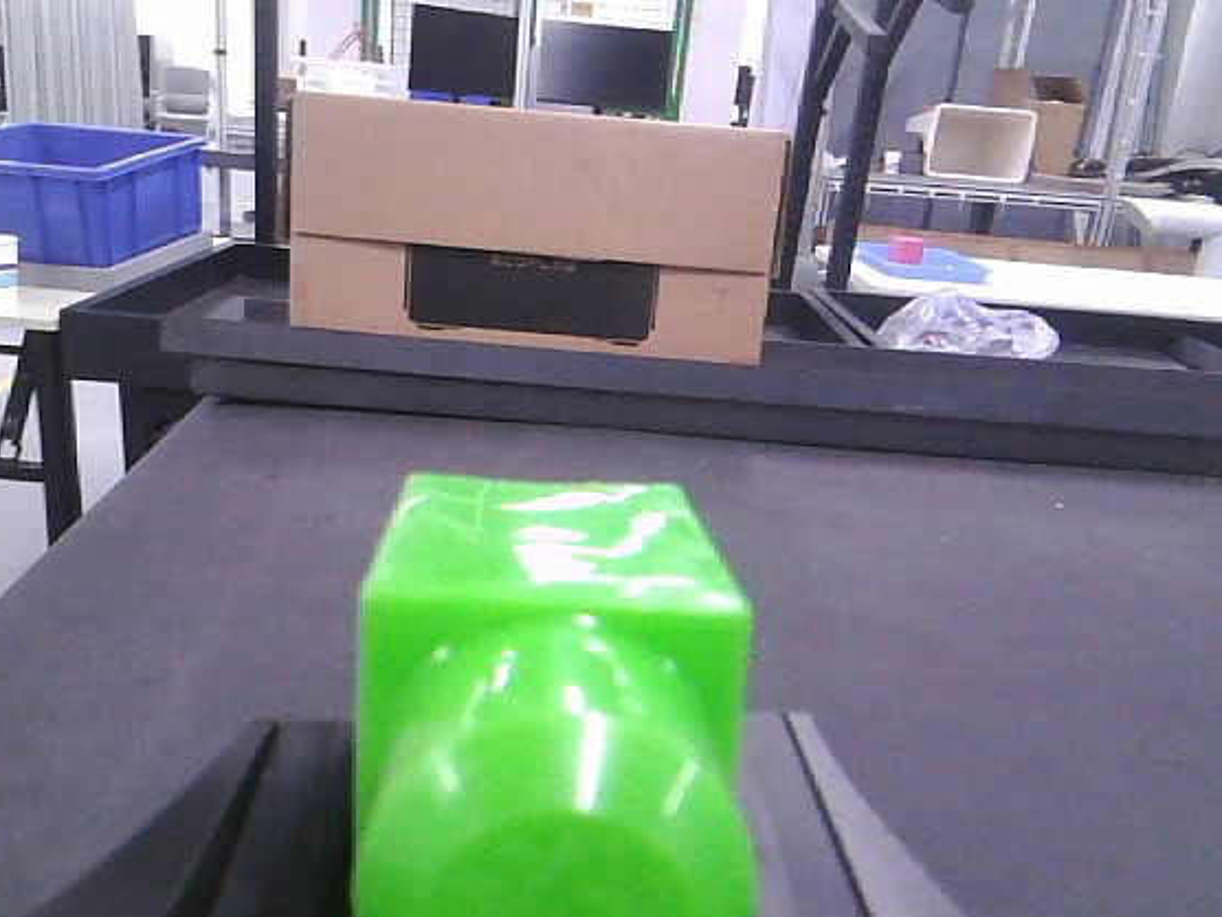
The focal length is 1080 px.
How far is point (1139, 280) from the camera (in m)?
2.374
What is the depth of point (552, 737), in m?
0.077
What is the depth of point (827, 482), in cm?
95.0
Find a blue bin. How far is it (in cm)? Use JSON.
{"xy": [42, 185], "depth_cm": 148.5}
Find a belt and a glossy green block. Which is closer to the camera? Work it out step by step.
Belt: at (998, 638), depth ≈ 70.3 cm
Glossy green block: at (548, 638), depth ≈ 8.7 cm
Comparison: 8.7 < 70.3
Closer: glossy green block
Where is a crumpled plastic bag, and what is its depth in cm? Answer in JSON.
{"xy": [965, 328], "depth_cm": 165.8}
